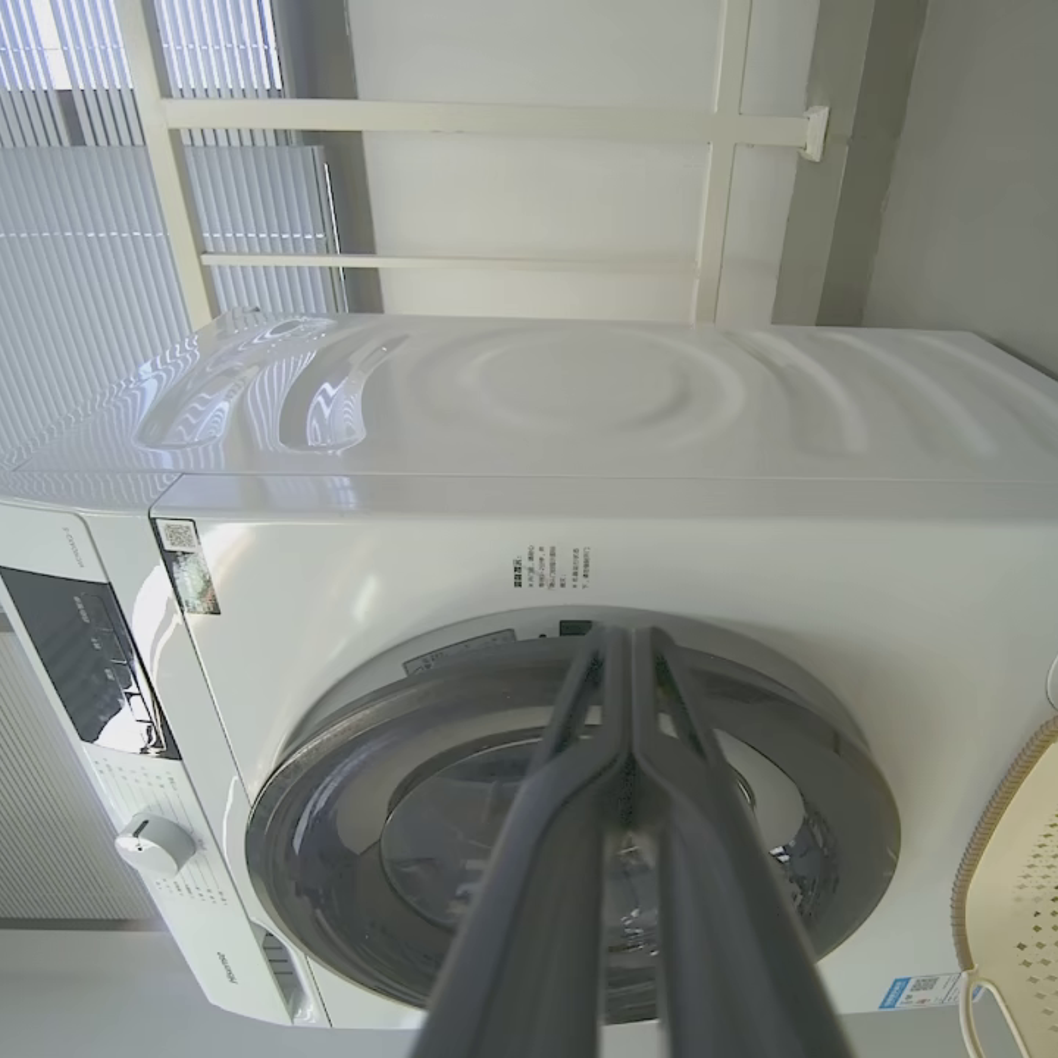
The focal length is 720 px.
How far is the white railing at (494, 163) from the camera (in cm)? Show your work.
Actual size ≈ 79.1 cm
Edges: (150, 163), (733, 163)
Size in the image = 733 − 150 = 583 px
Depth = focal length × actual size ÷ size in the image = 720 × 79.1 ÷ 583 = 97.7 cm
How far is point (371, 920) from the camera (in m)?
0.532
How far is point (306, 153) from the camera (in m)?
1.007
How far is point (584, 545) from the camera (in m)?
0.403
